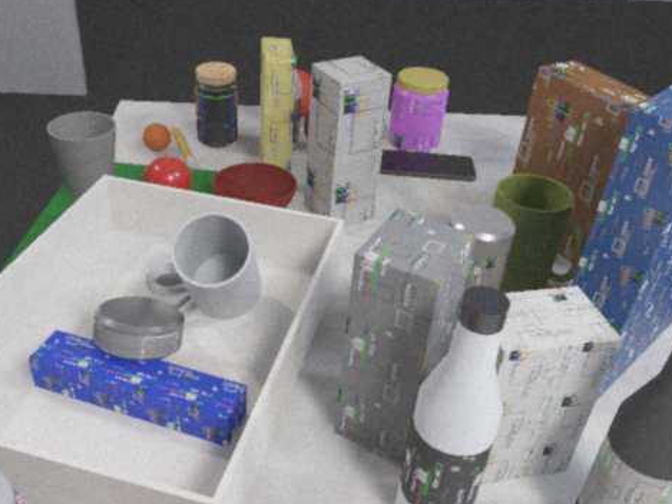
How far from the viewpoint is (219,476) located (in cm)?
60.5

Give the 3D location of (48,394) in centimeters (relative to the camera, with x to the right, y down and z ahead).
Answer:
(-27.3, 13.5, 66.3)

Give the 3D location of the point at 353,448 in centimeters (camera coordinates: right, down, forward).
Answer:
(1.5, 17.8, 64.9)

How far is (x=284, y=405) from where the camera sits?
2.227 ft

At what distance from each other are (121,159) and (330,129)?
0.36 meters

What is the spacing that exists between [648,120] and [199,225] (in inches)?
16.15

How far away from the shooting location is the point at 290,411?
67.9 centimetres

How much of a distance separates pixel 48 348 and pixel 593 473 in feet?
1.59

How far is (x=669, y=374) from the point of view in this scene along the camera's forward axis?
48.3 centimetres

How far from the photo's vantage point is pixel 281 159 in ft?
3.32

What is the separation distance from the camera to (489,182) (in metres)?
1.08

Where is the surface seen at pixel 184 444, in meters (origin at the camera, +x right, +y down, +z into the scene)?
(-0.135, 0.172, 0.629)

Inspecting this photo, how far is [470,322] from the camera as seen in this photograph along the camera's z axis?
0.46 m

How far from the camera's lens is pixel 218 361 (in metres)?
0.72

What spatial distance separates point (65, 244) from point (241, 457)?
15.00 inches

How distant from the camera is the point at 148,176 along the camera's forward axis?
3.064 feet
